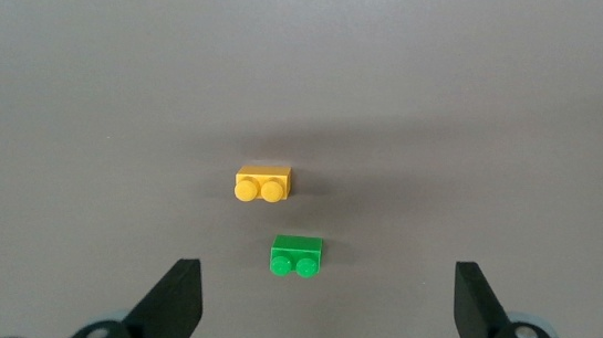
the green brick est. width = 6.1cm
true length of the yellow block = 6.4cm
